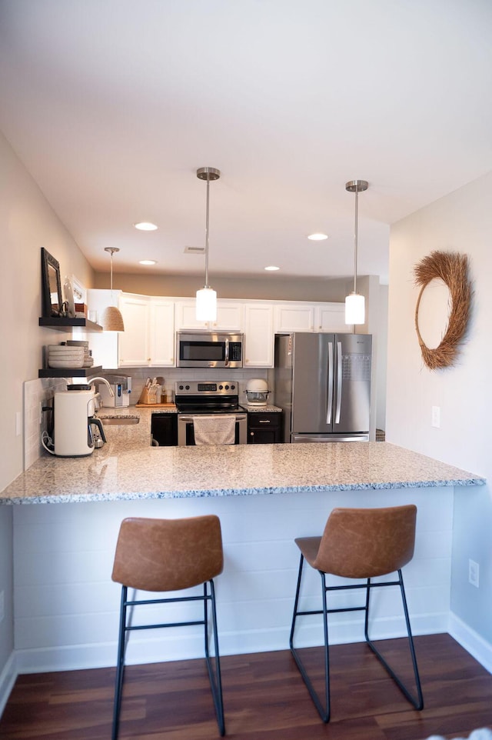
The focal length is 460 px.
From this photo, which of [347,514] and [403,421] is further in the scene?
[403,421]

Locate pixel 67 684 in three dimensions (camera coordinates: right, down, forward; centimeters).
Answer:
(-78, 137, 202)

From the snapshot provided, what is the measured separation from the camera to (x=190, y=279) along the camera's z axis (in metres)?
5.16

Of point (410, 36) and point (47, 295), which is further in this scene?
point (47, 295)

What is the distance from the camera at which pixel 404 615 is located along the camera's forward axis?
7.20ft

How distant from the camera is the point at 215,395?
202 inches

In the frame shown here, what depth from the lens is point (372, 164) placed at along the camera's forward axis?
2.10 metres

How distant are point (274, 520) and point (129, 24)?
2018 mm

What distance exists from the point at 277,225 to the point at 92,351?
2127 mm

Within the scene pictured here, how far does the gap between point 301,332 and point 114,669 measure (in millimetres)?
3264

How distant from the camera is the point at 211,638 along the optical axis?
7.39ft

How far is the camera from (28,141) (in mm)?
1919

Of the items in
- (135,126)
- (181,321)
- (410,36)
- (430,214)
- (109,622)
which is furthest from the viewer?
(181,321)

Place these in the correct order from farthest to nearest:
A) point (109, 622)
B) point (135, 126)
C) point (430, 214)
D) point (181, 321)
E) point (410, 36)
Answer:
point (181, 321) → point (430, 214) → point (109, 622) → point (135, 126) → point (410, 36)

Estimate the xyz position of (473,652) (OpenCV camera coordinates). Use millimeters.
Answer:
(1115, 1383, 2262)

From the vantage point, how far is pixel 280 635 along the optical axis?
2303 millimetres

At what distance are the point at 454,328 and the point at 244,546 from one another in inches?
59.0

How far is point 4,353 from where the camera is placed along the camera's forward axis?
1.88 metres

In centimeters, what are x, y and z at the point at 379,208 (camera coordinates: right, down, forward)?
(79, -95, 272)

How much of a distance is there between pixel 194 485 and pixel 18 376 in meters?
0.93

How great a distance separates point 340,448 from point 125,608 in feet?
5.00

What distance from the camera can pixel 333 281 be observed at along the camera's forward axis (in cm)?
542

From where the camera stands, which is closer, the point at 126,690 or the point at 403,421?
the point at 126,690
